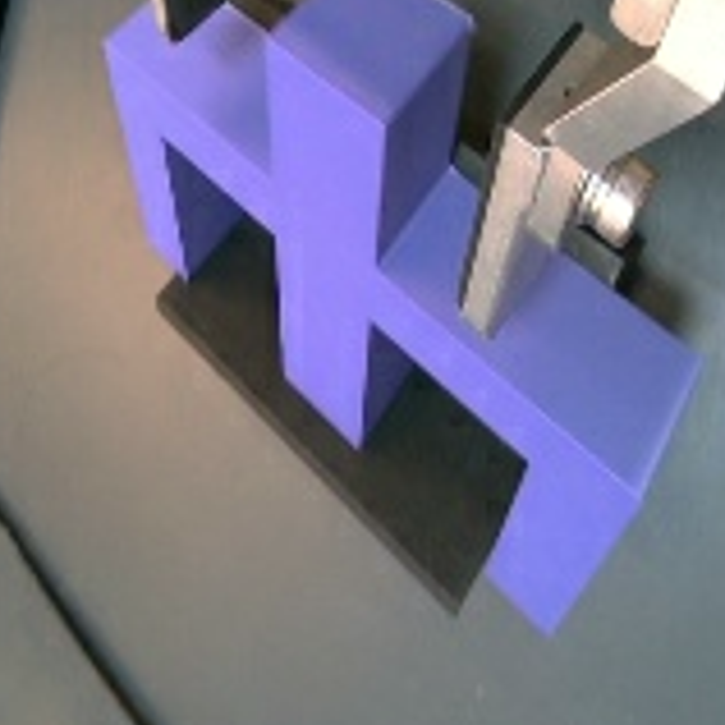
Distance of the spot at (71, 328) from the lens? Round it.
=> 31 centimeters
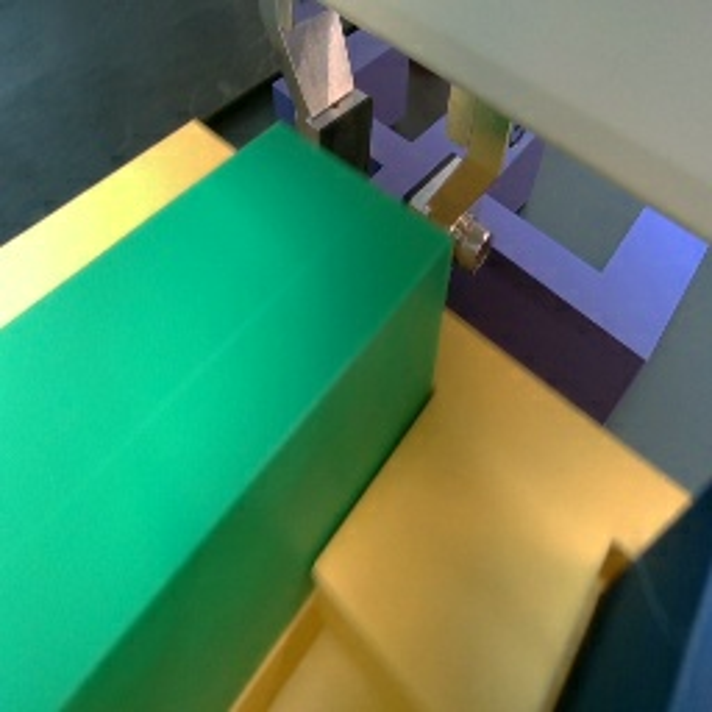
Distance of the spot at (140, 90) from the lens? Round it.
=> 20 centimeters
